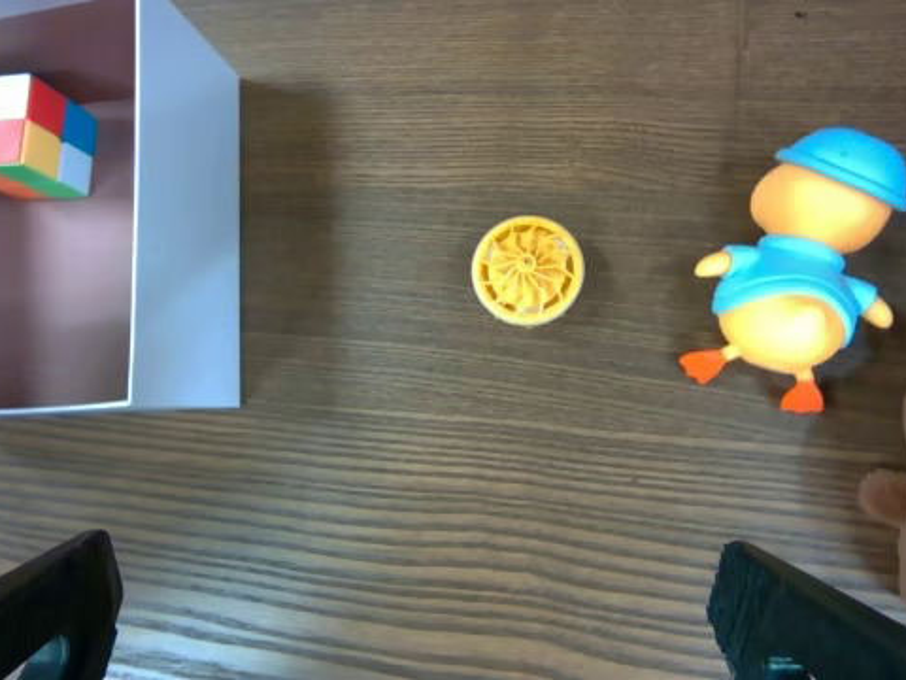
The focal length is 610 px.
Q: Would turning the camera to the left make the blue hat drift toward the edge of the frame?
A: yes
Q: From the camera's view, which of the two is not the rightmost: the blue hat or the yellow disc?
A: the yellow disc
Q: Suppose I flip the picture like a mirror. Where does the yellow disc land relative to the duck: right or left?
A: right
Q: If this photo were turned upside down, which would then appear lower in it: the blue hat or the duck?
A: the blue hat
Q: Is the duck less or more of a hazard to an arm working on the left side of the view than to one on the right?
A: less
